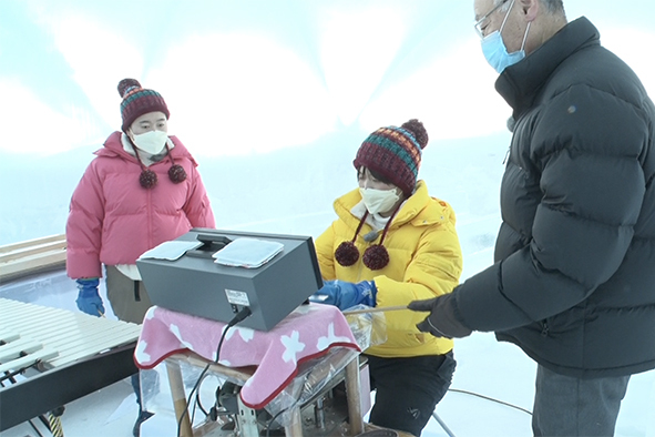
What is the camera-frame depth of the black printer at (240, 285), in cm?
83.5
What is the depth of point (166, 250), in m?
0.899
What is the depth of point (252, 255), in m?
0.809
